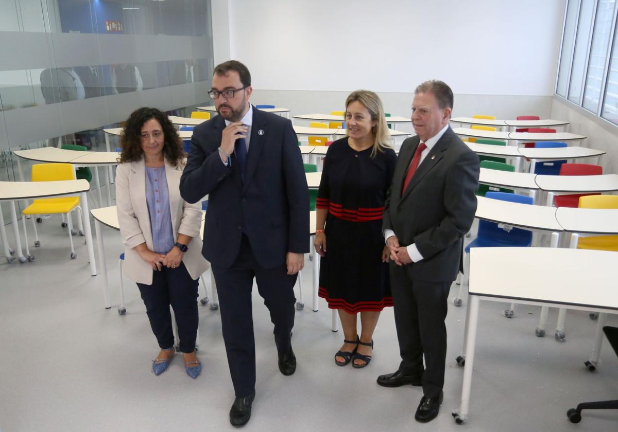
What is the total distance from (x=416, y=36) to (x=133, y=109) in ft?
19.7

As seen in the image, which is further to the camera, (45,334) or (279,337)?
(45,334)

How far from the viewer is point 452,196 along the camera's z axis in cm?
225

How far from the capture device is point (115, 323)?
146 inches

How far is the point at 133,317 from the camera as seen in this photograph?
380cm

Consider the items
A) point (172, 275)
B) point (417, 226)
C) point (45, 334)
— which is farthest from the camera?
point (45, 334)

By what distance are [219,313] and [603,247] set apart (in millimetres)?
2984

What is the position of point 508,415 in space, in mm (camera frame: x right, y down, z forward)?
(1110, 1113, 2695)

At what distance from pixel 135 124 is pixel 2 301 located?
95.7 inches

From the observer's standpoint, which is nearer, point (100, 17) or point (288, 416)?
point (288, 416)

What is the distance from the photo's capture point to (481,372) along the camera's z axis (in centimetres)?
310

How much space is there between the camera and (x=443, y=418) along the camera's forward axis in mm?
2670

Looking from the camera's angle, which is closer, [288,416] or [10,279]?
[288,416]

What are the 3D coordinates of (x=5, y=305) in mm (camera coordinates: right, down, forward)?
(-2496, 740, 3990)

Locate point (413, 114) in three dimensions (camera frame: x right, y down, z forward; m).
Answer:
(0.51, -0.50, 2.36)

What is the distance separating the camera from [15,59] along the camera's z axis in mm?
5465

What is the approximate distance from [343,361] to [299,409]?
1.63 feet

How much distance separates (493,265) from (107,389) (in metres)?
2.39

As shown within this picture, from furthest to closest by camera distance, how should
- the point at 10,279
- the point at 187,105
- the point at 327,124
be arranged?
the point at 187,105 > the point at 327,124 > the point at 10,279

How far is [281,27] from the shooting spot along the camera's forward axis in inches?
428

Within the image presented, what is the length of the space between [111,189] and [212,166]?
5817 mm

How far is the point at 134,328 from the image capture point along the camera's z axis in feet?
11.9

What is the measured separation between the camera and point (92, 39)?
677 centimetres
